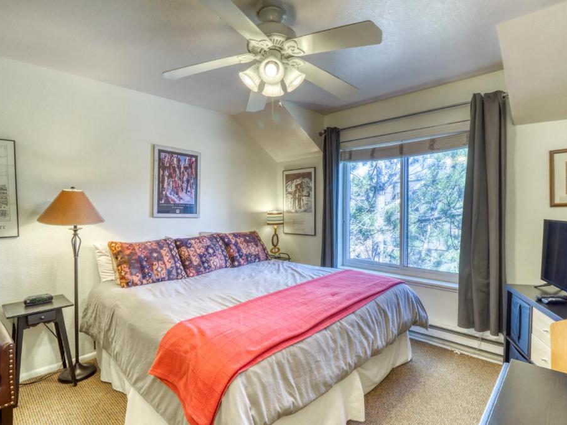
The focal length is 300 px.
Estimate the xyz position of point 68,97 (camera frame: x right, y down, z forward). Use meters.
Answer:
(-1.84, -0.98, 2.57)

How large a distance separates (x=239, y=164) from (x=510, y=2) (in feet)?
9.77

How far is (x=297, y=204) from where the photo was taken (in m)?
4.10

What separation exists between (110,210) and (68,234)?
15.3 inches

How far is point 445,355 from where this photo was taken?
2.67 metres

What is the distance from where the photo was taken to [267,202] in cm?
425

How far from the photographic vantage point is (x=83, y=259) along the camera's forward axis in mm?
2643

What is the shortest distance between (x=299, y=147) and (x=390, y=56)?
1760 mm

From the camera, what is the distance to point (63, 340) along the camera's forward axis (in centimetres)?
224

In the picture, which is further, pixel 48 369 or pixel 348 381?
pixel 48 369

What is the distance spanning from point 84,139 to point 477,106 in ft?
11.4

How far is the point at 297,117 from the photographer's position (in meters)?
3.51

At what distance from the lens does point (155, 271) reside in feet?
8.35

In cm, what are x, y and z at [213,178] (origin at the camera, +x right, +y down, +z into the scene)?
(-84, -41, 361)

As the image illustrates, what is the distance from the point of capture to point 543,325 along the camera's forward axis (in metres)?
1.83

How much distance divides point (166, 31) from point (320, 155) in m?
2.33

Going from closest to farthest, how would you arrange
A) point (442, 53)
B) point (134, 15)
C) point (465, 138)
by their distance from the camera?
point (134, 15)
point (442, 53)
point (465, 138)

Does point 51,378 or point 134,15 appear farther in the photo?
point 51,378

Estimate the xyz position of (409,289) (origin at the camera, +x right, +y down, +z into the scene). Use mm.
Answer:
(1068, 649, 2481)

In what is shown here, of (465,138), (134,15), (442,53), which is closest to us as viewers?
(134,15)

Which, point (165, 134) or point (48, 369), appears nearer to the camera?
point (48, 369)

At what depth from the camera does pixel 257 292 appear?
85.7 inches

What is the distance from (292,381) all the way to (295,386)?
30 mm
